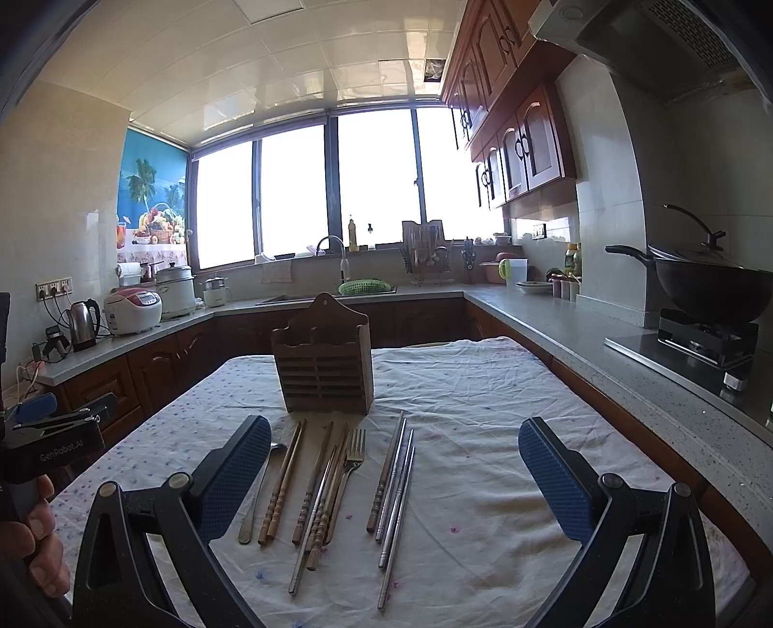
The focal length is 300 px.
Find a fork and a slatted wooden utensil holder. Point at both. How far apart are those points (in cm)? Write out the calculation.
Fork: pixel (355, 456), depth: about 34.2 cm
Slatted wooden utensil holder: pixel (323, 347), depth: about 43.3 cm
Difference in the image plane: about 14.2 cm
Depth difference = 43.3 - 34.2 = 9.1 cm
Total distance = sqrt(difference in the image plane^2 + depth difference^2) = sqrt(14.2^2 + 9.1^2) = 16.9 cm
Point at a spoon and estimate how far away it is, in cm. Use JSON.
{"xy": [245, 533], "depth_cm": 20.9}
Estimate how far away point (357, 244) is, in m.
1.976
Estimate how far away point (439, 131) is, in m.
1.928
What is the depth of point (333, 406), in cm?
45.6
